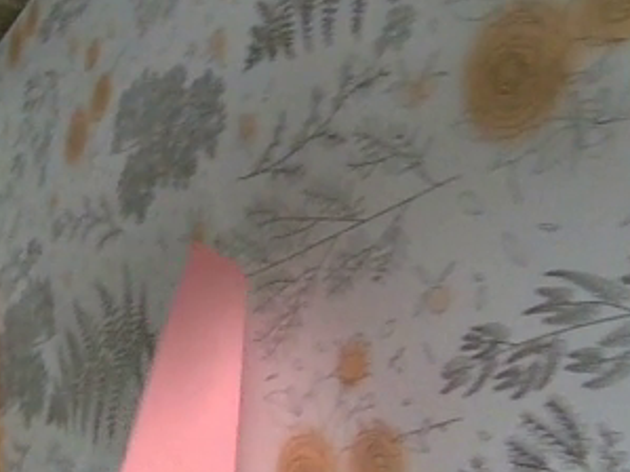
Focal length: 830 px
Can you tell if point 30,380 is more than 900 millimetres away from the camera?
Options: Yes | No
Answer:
No
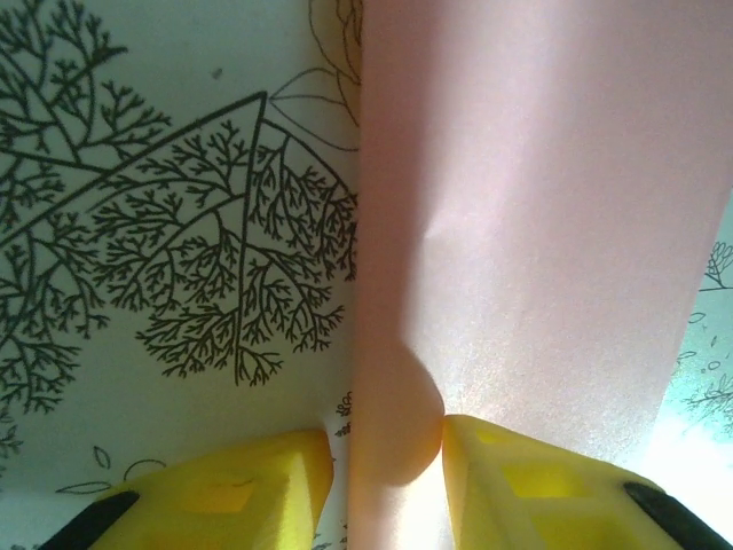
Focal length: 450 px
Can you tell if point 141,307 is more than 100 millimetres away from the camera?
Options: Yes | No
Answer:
No
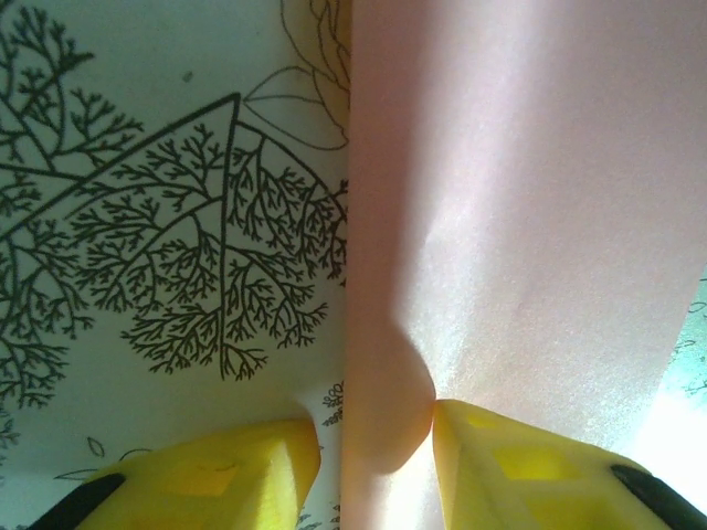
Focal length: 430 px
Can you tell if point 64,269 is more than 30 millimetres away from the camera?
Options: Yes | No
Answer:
Yes
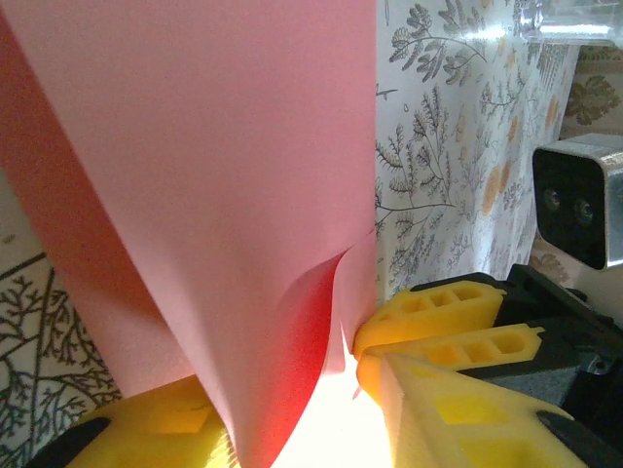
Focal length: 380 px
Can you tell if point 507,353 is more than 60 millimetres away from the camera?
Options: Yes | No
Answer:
Yes
